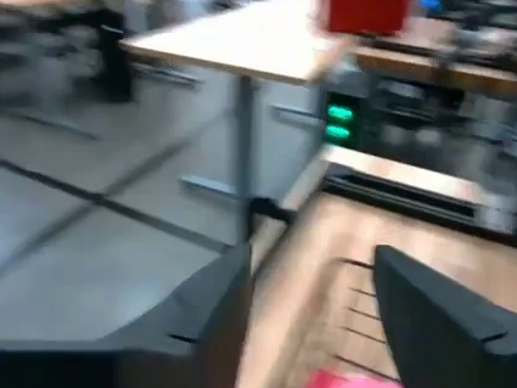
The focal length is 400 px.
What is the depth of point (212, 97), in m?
3.395
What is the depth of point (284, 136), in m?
2.813
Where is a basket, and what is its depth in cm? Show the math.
Position in the image: (364, 9)
Edges: (321, 4), (408, 4)
Apparent size = 408 − 321 = 87 px
Actual size ≈ 39.7 cm
Distance = focal length × actual size / apparent size = 400 × 39.7 / 87 = 182.5 cm
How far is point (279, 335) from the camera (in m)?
0.483
